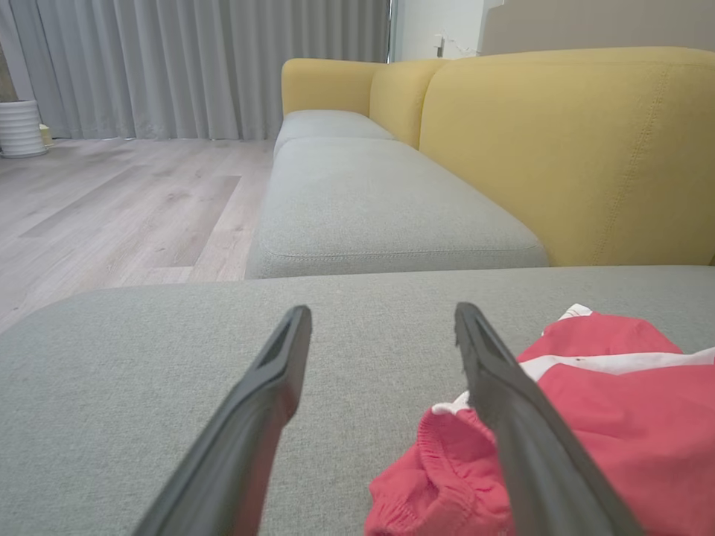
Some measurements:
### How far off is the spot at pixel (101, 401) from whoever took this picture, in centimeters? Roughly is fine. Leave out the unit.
27

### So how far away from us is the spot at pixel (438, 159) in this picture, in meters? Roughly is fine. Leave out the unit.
1.36

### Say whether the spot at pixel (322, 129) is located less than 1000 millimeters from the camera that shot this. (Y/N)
N

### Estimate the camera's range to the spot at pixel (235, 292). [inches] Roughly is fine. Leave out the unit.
17

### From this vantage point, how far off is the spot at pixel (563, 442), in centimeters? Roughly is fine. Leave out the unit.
6

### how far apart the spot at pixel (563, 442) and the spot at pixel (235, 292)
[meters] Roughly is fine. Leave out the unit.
0.41

